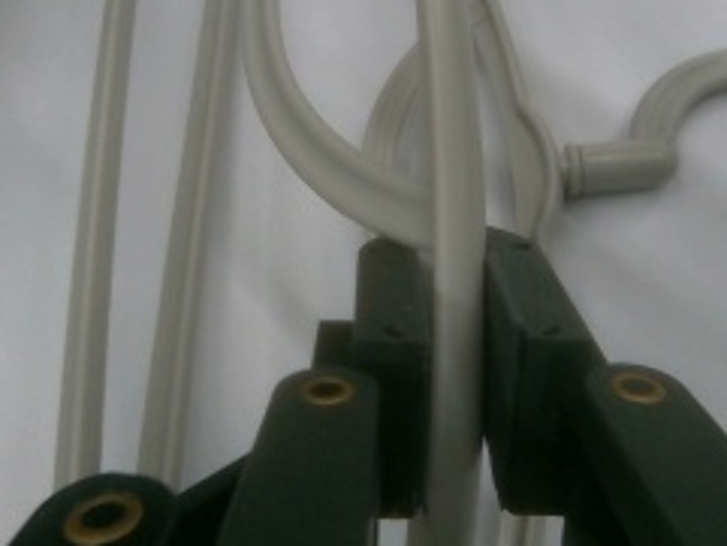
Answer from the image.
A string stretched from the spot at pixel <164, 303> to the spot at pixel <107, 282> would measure 0.021m.
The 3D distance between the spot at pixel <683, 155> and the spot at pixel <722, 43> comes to 0.040m.
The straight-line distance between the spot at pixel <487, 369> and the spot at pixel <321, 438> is 0.031m.
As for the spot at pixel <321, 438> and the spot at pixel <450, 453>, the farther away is the spot at pixel <450, 453>.
